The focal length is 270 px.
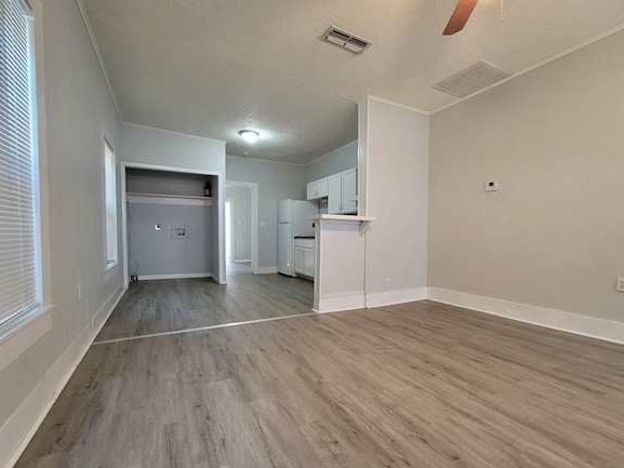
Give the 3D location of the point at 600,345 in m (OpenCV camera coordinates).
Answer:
(2.36, 0.91, 2.19)

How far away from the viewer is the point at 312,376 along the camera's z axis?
1703 millimetres

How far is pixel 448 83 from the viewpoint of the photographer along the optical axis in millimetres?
3063

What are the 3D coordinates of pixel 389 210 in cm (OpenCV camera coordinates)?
(102, -30, 356)

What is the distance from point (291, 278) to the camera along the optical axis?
5704 mm

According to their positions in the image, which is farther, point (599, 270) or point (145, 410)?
point (599, 270)

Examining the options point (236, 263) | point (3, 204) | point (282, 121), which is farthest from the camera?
point (236, 263)

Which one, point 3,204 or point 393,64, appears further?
point 393,64

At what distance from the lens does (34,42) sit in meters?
1.34

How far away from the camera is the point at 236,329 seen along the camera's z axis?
258 centimetres

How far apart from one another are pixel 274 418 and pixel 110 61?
3.40 meters

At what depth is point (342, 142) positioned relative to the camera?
5.13 meters

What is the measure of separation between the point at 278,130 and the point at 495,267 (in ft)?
11.8

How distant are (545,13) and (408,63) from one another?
40.0 inches

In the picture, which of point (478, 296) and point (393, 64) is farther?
point (478, 296)

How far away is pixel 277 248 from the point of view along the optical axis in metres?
6.41

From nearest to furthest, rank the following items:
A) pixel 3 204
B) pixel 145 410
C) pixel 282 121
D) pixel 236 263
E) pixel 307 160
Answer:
pixel 3 204
pixel 145 410
pixel 282 121
pixel 307 160
pixel 236 263

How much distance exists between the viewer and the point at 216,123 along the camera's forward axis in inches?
162

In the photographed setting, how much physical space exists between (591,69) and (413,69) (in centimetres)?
148

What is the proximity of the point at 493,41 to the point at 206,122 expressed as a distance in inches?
140

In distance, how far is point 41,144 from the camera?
1383 mm

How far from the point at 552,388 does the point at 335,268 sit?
2.08m

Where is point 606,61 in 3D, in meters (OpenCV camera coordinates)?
(2.49, -1.46, 2.34)
